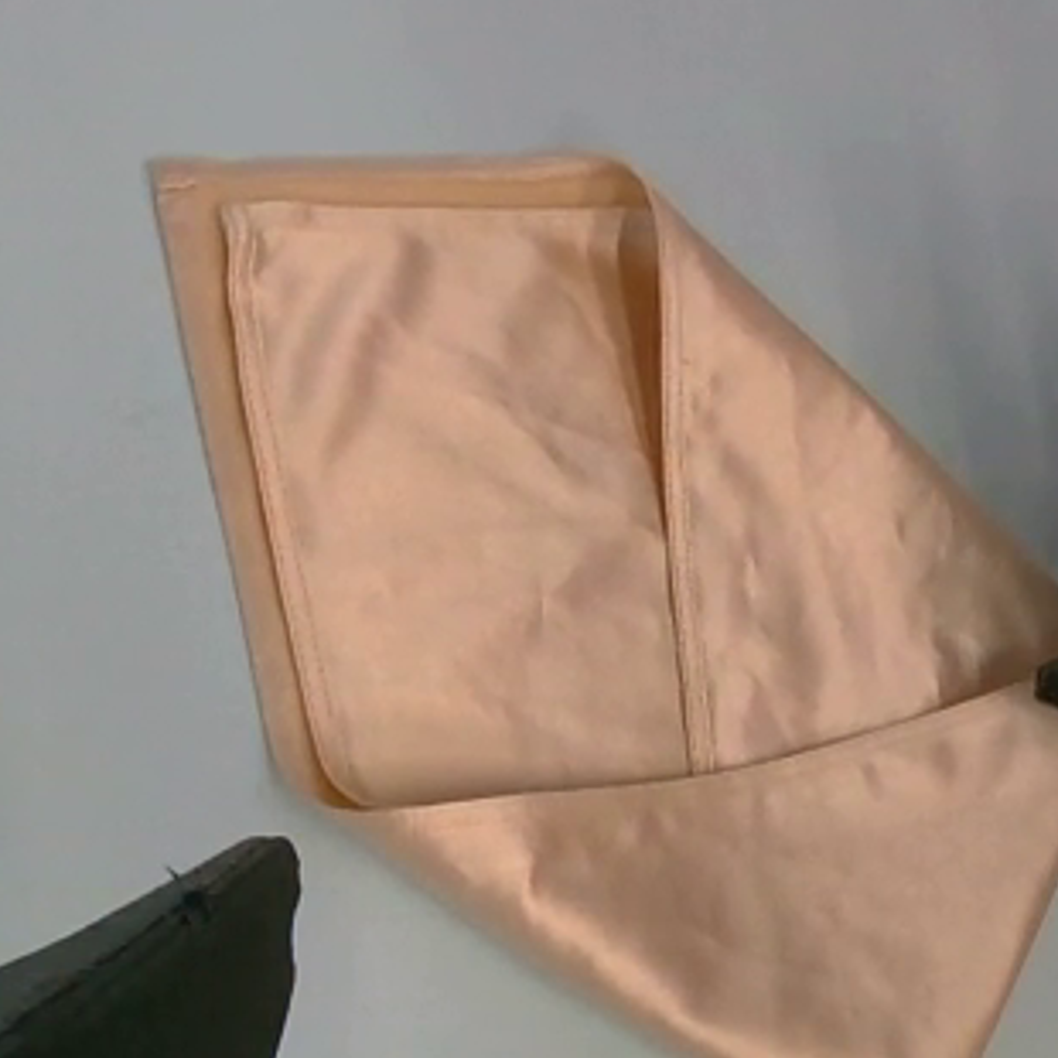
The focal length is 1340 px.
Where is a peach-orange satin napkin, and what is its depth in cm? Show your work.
Pixel: (636, 636)
Edge pixels: (168, 262), (1046, 905)
Size in pixels = √((1046 − 168)² + (905 − 262)²) = 1088 px
Real size ≈ 33.9 cm
Distance = focal length × real size ÷ size in pixels = 1340 × 33.9 ÷ 1088 = 41.8 cm
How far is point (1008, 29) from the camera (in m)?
0.554
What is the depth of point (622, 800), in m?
0.402
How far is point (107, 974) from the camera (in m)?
0.102
